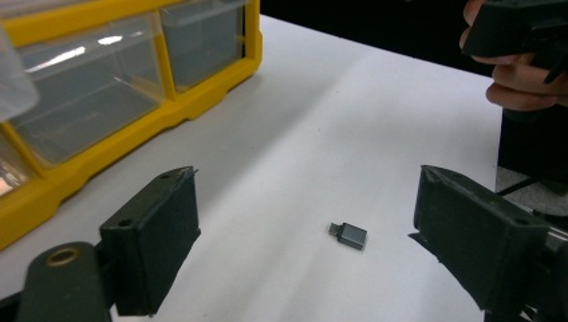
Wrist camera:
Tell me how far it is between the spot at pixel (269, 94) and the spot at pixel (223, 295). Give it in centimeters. About 23.5 cm apart.
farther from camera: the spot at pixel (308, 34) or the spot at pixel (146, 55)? Looks like the spot at pixel (308, 34).
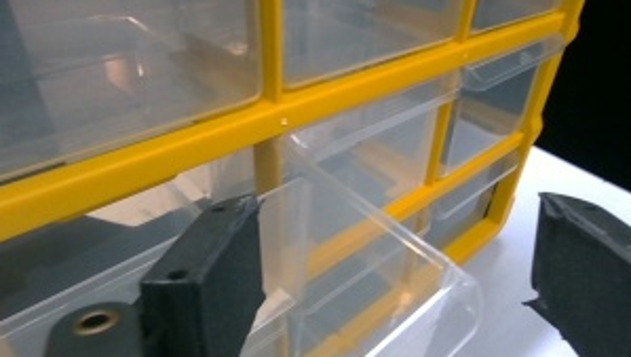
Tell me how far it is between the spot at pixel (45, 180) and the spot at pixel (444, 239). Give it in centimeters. About 30.8 cm apart.
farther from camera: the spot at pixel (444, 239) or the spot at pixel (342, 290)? Looks like the spot at pixel (444, 239).
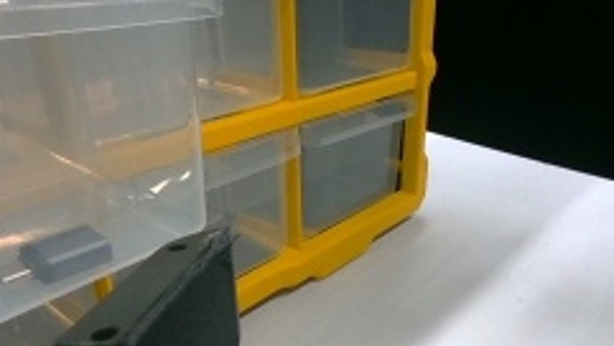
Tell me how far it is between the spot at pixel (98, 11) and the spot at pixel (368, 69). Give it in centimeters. About 25.5 cm apart.
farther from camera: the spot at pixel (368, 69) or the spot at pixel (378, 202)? Looks like the spot at pixel (378, 202).
